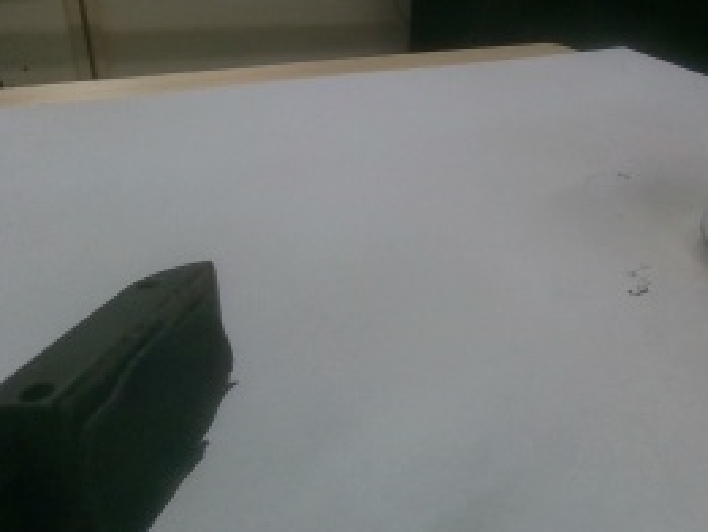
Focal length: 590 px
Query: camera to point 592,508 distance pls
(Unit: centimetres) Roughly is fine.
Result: 16 centimetres, roughly.
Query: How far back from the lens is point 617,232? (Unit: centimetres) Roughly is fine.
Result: Estimated at 29 centimetres.
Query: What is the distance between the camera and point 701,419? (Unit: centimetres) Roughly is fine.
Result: It's about 19 centimetres away.
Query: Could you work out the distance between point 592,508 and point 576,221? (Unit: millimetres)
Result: Straight line: 173 millimetres.
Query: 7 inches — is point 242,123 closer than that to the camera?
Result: No.
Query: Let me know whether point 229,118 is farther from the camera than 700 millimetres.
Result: No.
